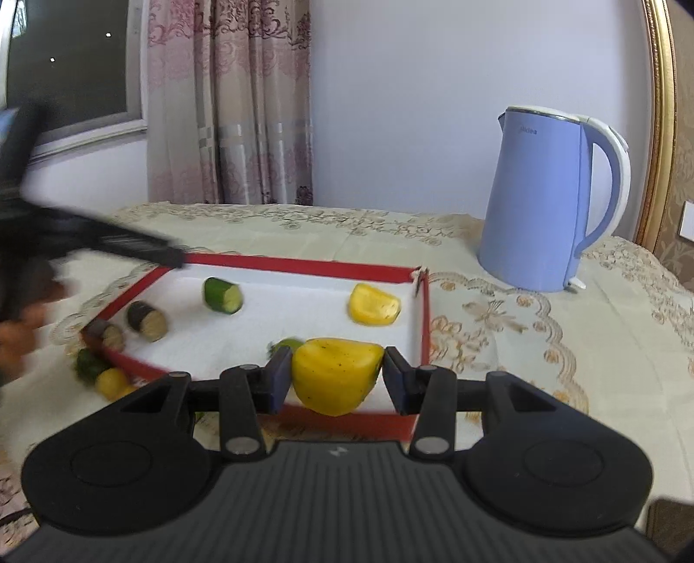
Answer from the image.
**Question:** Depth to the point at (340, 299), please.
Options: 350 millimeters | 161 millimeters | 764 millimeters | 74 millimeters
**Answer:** 350 millimeters

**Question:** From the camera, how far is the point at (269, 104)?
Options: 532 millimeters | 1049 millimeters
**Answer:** 1049 millimeters

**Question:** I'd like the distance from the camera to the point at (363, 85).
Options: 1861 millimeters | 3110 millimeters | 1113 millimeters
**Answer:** 1113 millimeters

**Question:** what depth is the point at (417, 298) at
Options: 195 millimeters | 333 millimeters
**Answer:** 333 millimeters

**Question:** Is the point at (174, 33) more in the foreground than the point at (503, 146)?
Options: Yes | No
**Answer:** No

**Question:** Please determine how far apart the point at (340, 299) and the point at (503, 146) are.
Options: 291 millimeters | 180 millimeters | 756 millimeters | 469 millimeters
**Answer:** 291 millimeters

